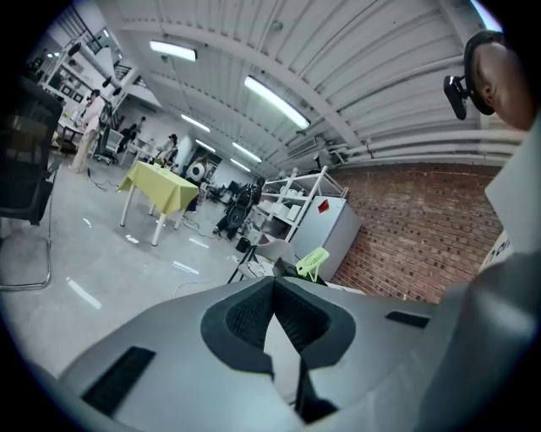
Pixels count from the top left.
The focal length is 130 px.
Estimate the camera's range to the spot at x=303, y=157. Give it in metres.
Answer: Its depth is about 3.03 m.
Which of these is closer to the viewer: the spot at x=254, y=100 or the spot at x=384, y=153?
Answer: Closer: the spot at x=384, y=153
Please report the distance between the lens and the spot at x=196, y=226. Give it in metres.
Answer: I'd say 2.46 m.
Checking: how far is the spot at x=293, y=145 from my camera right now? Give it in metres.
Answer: Estimated at 3.27 m.
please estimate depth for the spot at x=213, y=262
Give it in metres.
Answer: I'd say 1.65 m.
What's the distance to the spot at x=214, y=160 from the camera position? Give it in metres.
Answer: Roughly 4.59 m from the viewpoint.
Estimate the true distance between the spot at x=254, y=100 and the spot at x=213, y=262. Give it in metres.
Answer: approx 3.24 m
